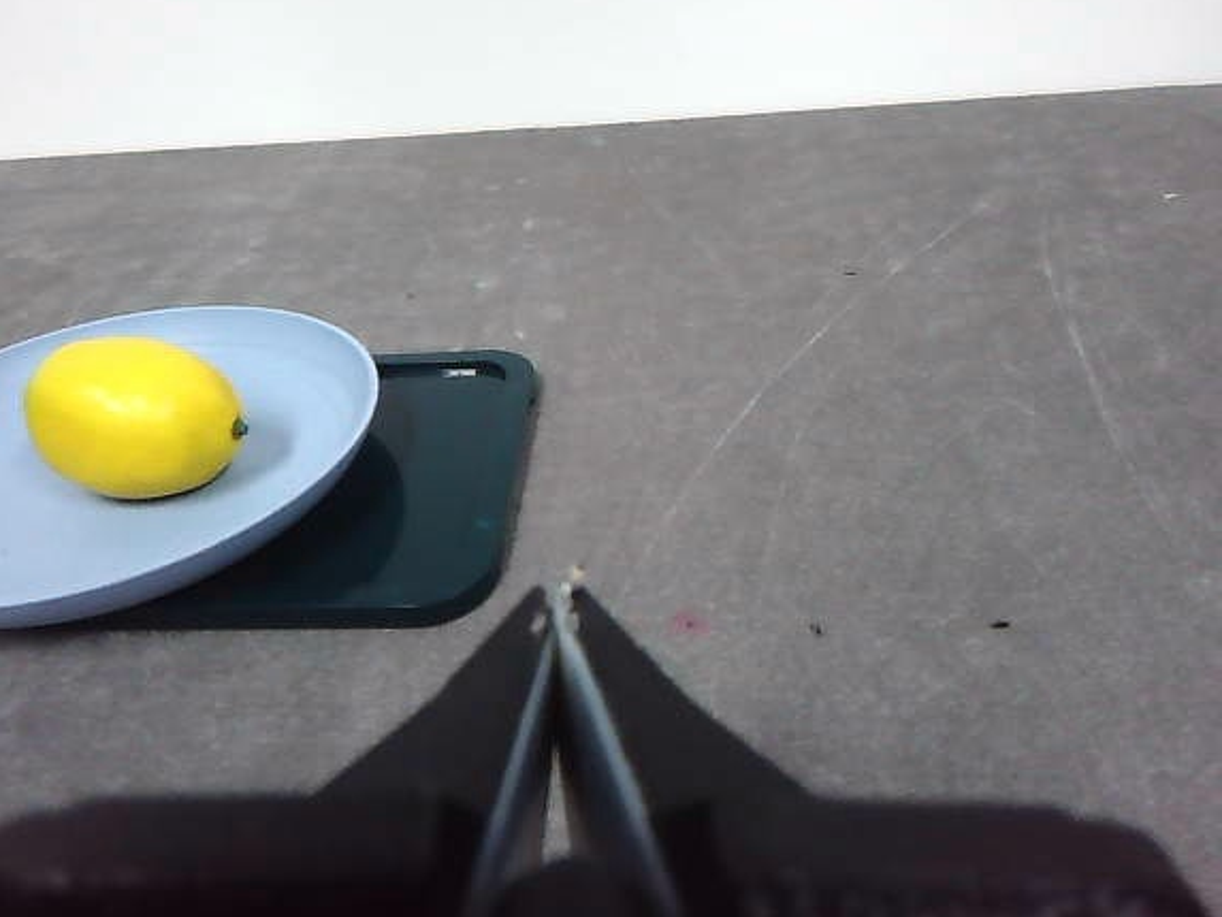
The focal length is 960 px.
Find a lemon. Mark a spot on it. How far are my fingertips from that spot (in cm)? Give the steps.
Where the fingertips would meet: at (564, 656), depth ≈ 12.3 cm
Lemon: at (135, 416), depth ≈ 32.3 cm
Ahead = object depth − fingertip depth = 32.3 − 12.3 = 20.0 cm
Right of the fingertips ≈ -14.2 cm
Down from the fingertips ≈ -3.3 cm
Total distance = √(ahead² + right² + down²) = √(20.0² + (-14.2)² + (-3.3)²) = 24.7 cm
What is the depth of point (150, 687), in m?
0.29
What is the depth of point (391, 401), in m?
0.40
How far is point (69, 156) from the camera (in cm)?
75.2
